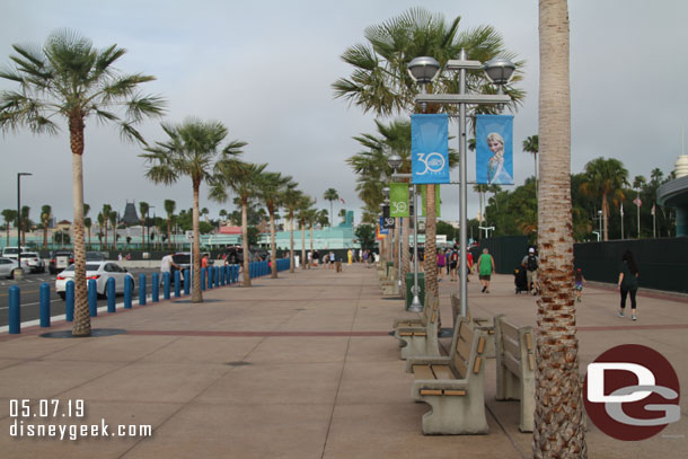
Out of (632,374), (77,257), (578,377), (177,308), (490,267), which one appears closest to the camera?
(578,377)

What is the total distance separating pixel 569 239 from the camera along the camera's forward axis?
15.4ft

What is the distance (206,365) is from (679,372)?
6.65 meters

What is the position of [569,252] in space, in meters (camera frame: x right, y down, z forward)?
(1.61, 0.16, 4.64)

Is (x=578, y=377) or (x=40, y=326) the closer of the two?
(x=578, y=377)

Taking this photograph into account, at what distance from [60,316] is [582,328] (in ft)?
44.0

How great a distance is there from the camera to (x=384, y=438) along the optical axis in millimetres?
6078

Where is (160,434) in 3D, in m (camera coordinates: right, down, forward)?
(-1.75, 1.96, 6.17)

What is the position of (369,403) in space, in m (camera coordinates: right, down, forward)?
(0.29, 1.99, 7.42)

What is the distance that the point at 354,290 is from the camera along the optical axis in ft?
90.6

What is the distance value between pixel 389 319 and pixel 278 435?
10.1 meters

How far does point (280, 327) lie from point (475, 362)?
8866 mm

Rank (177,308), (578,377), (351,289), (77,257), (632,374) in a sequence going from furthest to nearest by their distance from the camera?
(351,289), (177,308), (77,257), (632,374), (578,377)

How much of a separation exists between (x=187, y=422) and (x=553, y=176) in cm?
432

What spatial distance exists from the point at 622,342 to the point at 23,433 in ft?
31.8

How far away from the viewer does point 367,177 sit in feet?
124

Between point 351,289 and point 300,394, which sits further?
point 351,289

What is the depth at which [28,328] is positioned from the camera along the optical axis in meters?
14.6

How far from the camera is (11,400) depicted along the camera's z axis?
24.0 feet

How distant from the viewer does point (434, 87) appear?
14.7 m

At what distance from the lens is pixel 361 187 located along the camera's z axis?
1640 inches

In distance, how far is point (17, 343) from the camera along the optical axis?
39.9ft

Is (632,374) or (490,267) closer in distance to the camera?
(632,374)
